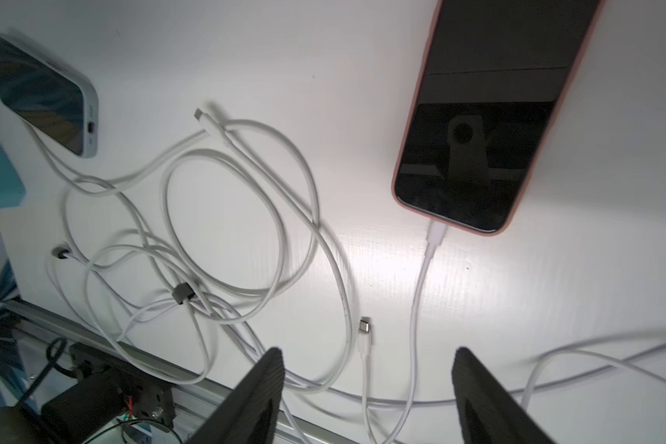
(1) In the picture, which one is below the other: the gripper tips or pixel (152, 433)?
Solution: Pixel (152, 433) appears below the gripper tips in the picture.
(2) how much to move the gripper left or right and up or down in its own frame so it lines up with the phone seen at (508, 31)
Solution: Move the gripper 7.1 cm to the right and 10.5 cm up.
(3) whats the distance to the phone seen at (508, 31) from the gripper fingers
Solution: 15.9 cm, roughly.
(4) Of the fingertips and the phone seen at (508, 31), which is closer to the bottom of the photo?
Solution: The fingertips are nearer the bottom of the photo than the phone seen at (508, 31).
